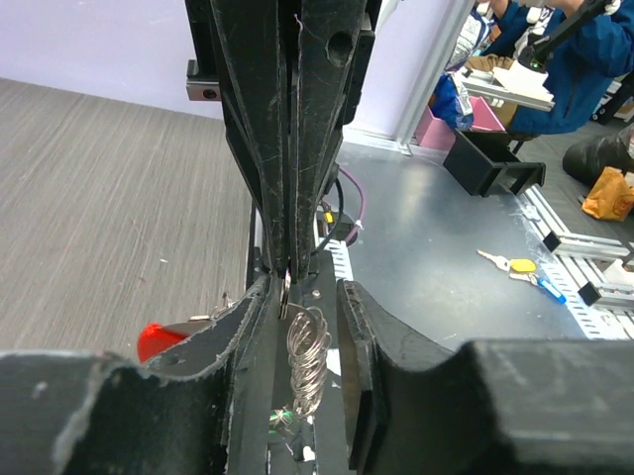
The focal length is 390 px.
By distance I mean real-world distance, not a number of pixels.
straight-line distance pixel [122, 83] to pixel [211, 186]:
11.6in.
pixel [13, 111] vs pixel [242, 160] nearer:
Pixel [242, 160].
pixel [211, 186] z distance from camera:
22.3in.
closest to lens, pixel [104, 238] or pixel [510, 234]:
Pixel [104, 238].
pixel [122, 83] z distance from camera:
26.6in.
